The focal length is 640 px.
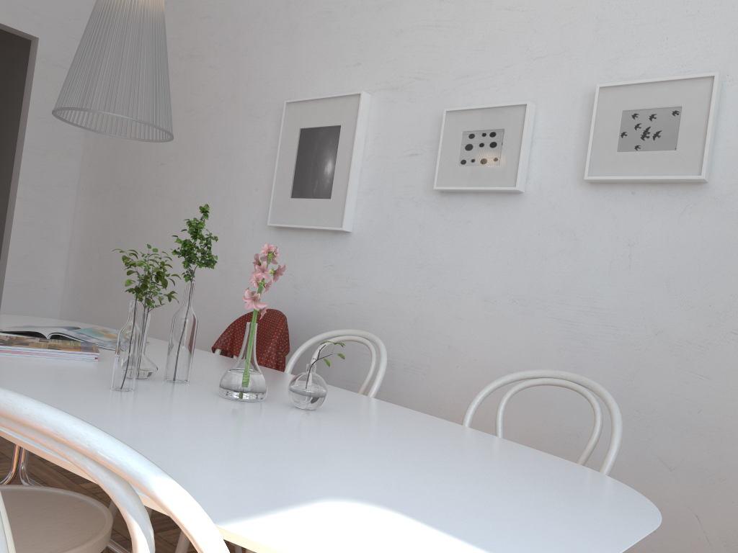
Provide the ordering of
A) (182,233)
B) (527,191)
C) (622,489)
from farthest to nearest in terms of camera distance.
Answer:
1. (182,233)
2. (527,191)
3. (622,489)

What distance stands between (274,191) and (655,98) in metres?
1.49

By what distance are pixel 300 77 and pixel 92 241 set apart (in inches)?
69.1

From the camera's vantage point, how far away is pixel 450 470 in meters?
1.04

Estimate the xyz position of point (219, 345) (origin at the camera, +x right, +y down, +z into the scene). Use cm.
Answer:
(-58, 22, 246)

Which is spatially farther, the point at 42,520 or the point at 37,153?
the point at 37,153

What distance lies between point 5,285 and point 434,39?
279cm

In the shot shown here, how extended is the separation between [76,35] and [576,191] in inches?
127

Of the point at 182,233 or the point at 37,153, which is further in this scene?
the point at 37,153

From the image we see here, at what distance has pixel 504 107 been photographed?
199 cm

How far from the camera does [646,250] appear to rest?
1.73 m

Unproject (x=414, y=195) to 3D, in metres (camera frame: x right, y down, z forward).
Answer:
(0.16, -0.32, 2.24)

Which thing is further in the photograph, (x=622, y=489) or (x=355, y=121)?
(x=355, y=121)

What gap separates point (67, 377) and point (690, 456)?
149 cm

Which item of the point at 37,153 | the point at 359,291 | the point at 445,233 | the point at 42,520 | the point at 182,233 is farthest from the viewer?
the point at 37,153

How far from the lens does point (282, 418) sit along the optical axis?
1.25m

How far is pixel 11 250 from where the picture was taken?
360 centimetres

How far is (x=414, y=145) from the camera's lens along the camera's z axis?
2.26m

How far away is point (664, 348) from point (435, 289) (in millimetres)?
742

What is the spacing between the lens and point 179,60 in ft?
10.7

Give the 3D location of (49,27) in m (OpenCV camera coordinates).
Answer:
(-1.82, -1.48, 3.64)

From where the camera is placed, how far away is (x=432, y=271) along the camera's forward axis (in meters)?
2.16

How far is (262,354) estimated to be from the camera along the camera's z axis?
217 cm
